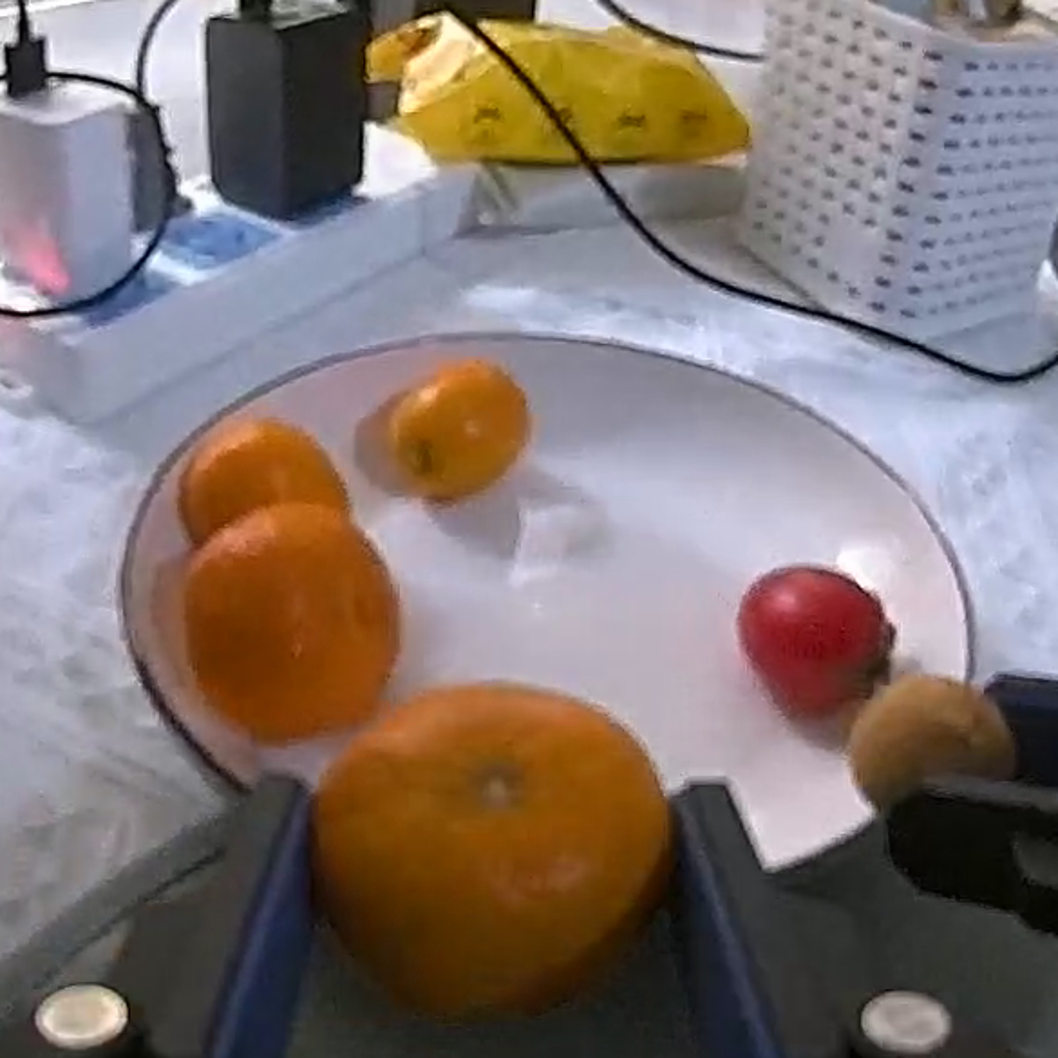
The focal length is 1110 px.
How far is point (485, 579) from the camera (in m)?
0.26
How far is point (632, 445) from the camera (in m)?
0.29
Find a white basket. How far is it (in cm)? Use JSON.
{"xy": [908, 172], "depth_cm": 32.6}
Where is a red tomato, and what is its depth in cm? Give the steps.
Location: (818, 637)
Edges: (753, 667), (879, 604)
Span in the image = sqrt((879 - 753)^2 + (667 - 604)^2) = 141 px
Actual span: about 2.9 cm
Depth = focal length * actual span / span in the image = 1110 * 2.9 / 141 = 22.8 cm
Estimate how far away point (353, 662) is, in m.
0.20
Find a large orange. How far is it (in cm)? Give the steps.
Location: (496, 825)
Edges: (313, 850), (670, 850)
Span in the image = 670 - 313 = 357 px
Actual span: about 3.6 cm
Depth = focal length * actual span / span in the image = 1110 * 3.6 / 357 = 11.2 cm
